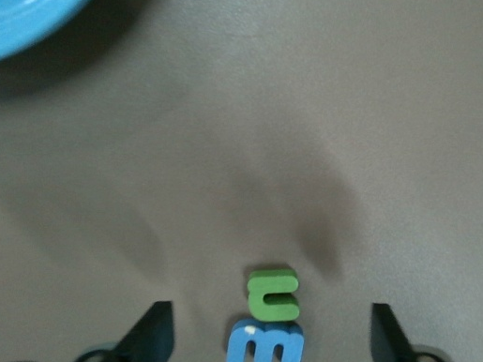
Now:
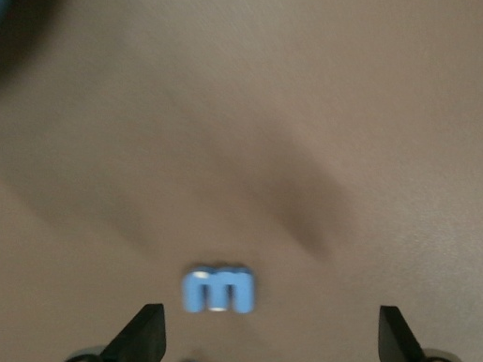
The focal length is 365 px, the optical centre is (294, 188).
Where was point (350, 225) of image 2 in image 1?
[415, 298]
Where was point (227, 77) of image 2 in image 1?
[320, 125]
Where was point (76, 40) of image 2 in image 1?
[161, 56]
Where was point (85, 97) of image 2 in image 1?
[159, 118]
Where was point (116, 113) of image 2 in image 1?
[190, 142]
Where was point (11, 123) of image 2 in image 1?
[67, 132]
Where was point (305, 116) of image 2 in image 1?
[393, 180]
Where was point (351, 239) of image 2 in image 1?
[413, 312]
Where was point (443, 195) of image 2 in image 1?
out of view
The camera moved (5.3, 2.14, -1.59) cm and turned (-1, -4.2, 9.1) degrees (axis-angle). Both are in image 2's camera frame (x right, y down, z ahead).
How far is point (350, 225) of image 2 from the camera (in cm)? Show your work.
Match in image 1: (415, 298)
Lens distortion: small
Without the rotation = (415, 298) rotated by (1, 4.2, -9.1) degrees = (461, 271)
Shift in x = 461 − 350 = 111 px
Pixels from centre = 461 − 294 = 167 px
Depth = (focal length × move right − pixels from centre × move ahead) ÷ shift = (365 × 5.3 − 167 × (-1.59)) ÷ 111 = (1934.5 − (-265.53)) ÷ 111 = 2200.03 ÷ 111 = 19.8 cm
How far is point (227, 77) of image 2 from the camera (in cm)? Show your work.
Match in image 1: (320, 125)
Lens distortion: small
Without the rotation = (320, 125) rotated by (1, 4.2, -9.1) degrees = (336, 112)
Shift in x = 336 − 227 = 109 px
Pixels from centre = 336 − 294 = 42 px
Depth = (focal length × move right − pixels from centre × move ahead) ÷ shift = (365 × 5.3 − 42 × (-1.59)) ÷ 109 = (1934.5 − (-66.78)) ÷ 109 = 2001.28 ÷ 109 = 18.4 cm
